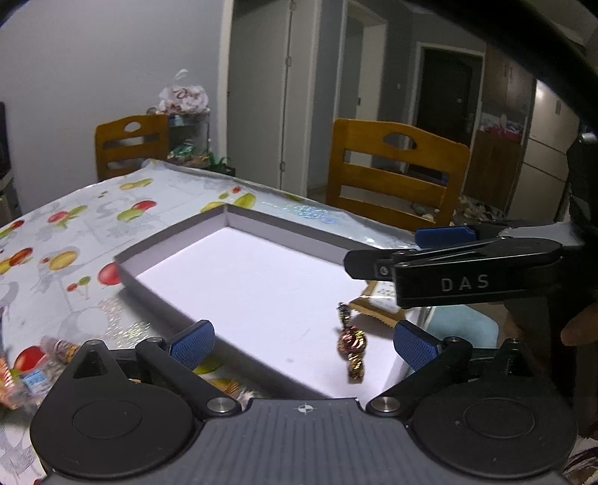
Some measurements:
> How far does the camera sit from the point at (513, 100)?
2.18 meters.
> In this picture, how far from the camera is the point at (254, 24)?
1.99 meters.
> distance the point at (350, 194) and the point at (335, 375)
2.45 meters.
> What is the distance between the camera and the point at (479, 137)?
2.69 meters.
> Estimate the true distance between the point at (513, 100) and the point at (477, 297).
3.63 meters.
> between the point at (477, 297) and the point at (112, 337) which is further from camera
The point at (112, 337).
> Does the point at (350, 194) lie beyond 1 meter of the camera? Write 1 for yes and 0 for no.
1
